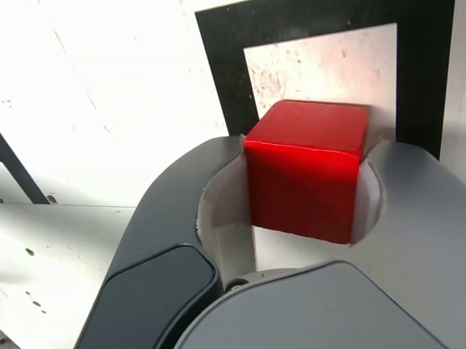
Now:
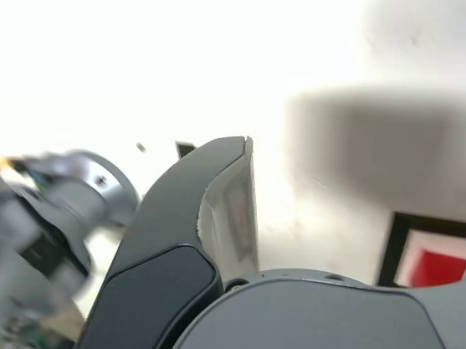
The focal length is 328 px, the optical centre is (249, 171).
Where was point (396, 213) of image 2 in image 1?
[205, 13]
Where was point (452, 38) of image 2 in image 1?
out of view
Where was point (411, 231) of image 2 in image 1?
[246, 46]
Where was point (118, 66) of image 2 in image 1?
out of view
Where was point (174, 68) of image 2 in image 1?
out of view
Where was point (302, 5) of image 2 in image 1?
out of view
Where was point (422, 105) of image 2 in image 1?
out of view
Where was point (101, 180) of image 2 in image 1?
out of view
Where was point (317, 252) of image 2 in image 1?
[145, 148]
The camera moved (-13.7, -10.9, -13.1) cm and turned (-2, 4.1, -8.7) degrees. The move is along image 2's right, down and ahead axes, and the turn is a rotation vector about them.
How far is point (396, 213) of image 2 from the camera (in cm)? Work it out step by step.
Match in image 1: (205, 13)
Lens distortion: small
With the camera's turn undone = (205, 13) rotated by (2, -4.1, 8.7) degrees = (206, -10)
Disparity in y = -10 − 213 = -223 px
Pixels from centre = -10 − 171 = -181 px
Depth = (focal length × move down − pixels from centre × move ahead) ÷ disparity = (328 × (-10.9) − (-181) × (-13.1)) ÷ (-223) = (-3575.2 − 2371.1) ÷ (-223) = -5946.3 ÷ (-223) = 26.7 cm
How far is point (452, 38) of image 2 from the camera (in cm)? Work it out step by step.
Match in image 1: out of view, so can't triangulate
Estimated depth ≈ 18.8 cm
